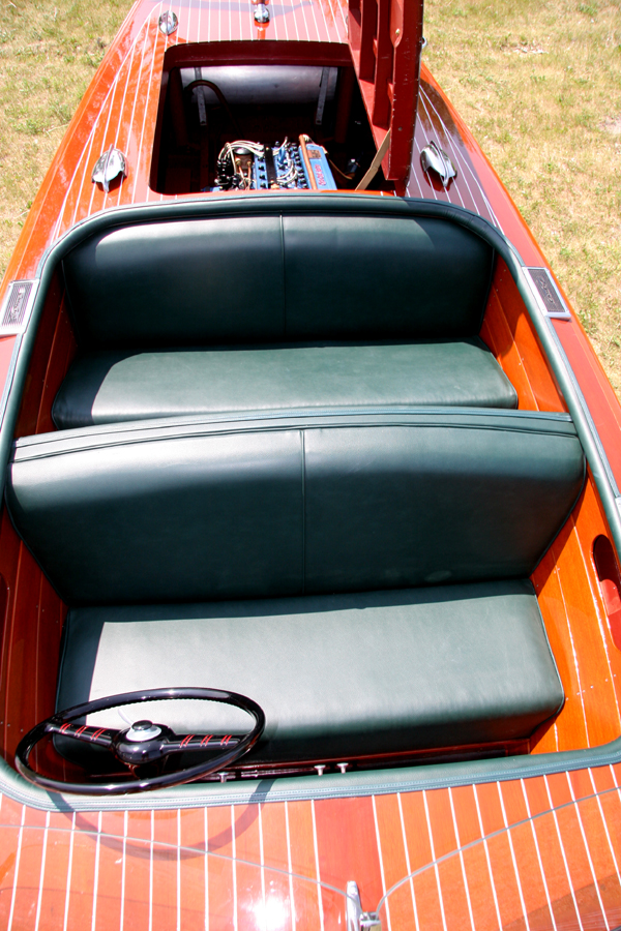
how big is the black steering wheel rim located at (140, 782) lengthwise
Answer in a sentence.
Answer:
Based on the photo, the length of the black steering wheel rim located at (140, 782) is estimated at 0.42 m.
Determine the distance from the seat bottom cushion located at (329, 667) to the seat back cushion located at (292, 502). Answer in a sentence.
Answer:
The straight-line distance between the seat bottom cushion located at (329, 667) and the seat back cushion located at (292, 502) is 0.38 m.
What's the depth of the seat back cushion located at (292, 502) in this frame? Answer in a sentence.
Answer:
The distance from the camera to the seat back cushion located at (292, 502) comes out to 1.46 m.
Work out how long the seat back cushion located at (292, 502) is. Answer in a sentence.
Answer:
At full length, the seat back cushion located at (292, 502) measures close to 1.21 m.
